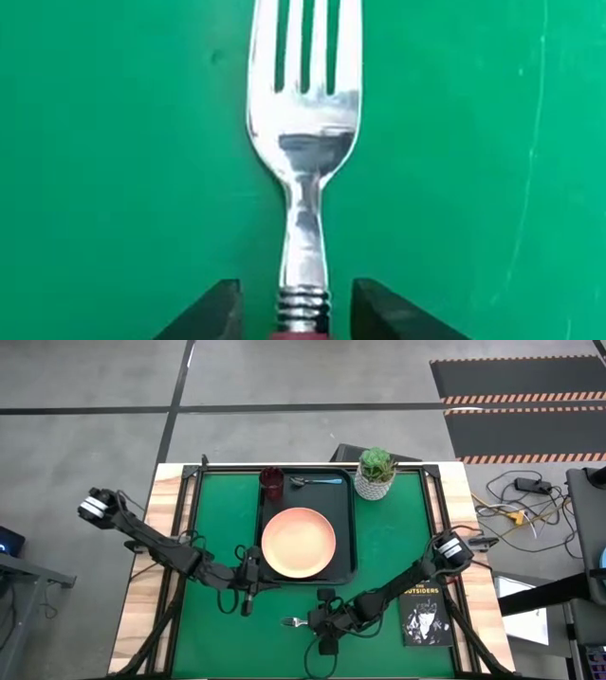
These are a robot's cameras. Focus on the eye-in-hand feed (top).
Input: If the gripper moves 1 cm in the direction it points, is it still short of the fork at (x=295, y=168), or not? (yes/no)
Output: Yes.
